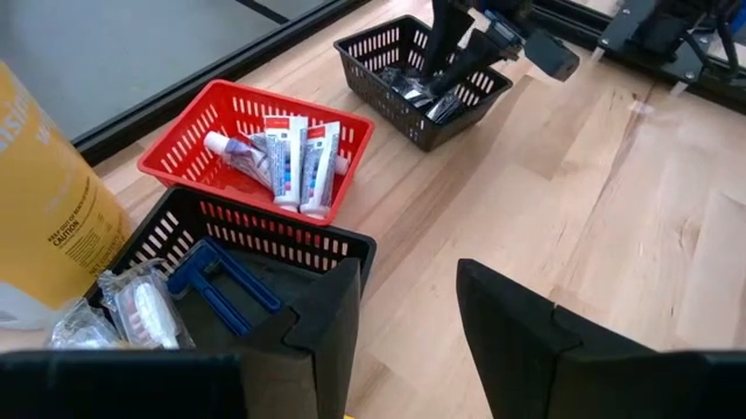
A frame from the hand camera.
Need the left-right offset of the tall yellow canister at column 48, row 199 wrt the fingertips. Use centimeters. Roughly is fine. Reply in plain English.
With respect to the gripper tips, the lateral displacement of the tall yellow canister at column 48, row 199 is 19 cm left.
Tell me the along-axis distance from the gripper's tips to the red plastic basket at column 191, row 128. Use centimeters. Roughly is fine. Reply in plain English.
The along-axis distance from the fingertips to the red plastic basket at column 191, row 128 works out to 23 cm.
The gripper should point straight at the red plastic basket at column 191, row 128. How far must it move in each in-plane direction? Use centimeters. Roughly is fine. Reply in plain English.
Lining the jaws up with the red plastic basket at column 191, row 128 requires a translation of 17 cm left and 1 cm up.
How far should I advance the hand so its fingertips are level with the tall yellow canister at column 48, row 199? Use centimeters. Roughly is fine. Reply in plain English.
The gripper's remaining advance to be level with the tall yellow canister at column 48, row 199 is 10 cm.
